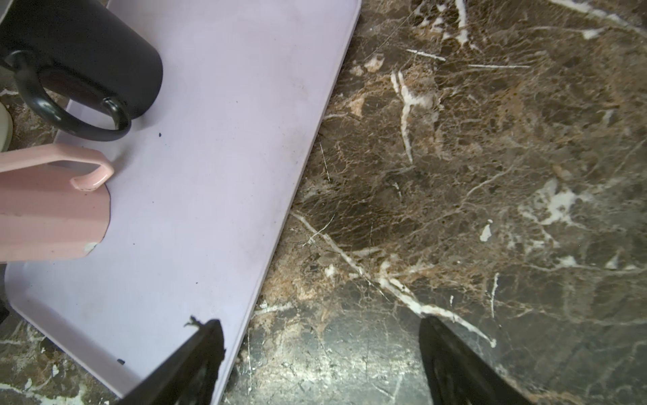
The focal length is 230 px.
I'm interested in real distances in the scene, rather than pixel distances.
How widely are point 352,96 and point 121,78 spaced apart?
206 mm

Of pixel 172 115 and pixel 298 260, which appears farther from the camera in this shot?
pixel 172 115

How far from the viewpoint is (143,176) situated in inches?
8.76

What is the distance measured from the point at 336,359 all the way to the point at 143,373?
0.175m

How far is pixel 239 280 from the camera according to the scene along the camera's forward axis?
189mm

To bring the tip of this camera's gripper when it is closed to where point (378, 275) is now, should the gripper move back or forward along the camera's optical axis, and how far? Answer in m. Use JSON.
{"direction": "forward", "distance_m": 0.074}

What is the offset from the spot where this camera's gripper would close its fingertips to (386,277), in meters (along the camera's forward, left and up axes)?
(0.073, -0.047, -0.003)

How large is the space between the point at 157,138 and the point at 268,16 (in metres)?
0.153

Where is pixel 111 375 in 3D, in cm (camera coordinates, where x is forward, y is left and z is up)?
(20.8, 19.6, -15.1)

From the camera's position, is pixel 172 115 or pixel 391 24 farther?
pixel 172 115

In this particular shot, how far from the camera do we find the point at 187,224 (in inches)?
8.09

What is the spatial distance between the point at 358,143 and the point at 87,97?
0.780 feet

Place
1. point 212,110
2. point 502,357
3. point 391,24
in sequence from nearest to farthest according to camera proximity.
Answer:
point 502,357
point 391,24
point 212,110

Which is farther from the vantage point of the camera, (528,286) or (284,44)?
(284,44)

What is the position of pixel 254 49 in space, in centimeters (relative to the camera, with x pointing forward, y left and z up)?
(20.8, 6.3, 13.0)

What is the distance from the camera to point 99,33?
0.183 m

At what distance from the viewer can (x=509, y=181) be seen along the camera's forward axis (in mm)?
156

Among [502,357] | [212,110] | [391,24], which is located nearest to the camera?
[502,357]

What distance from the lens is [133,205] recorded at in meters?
0.222

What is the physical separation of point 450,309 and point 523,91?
15.2 cm

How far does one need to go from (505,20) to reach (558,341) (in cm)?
20.9

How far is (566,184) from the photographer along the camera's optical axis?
5.85 inches

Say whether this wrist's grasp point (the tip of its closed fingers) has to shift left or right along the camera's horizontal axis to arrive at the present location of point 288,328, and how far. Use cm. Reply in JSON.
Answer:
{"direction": "left", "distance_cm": 2.7}

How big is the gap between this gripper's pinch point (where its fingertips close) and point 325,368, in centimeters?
10.2

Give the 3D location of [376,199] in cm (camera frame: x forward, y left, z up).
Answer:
(17.4, -4.1, 0.1)

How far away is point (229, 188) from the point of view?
0.200 meters

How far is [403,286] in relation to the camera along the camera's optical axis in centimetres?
16.4
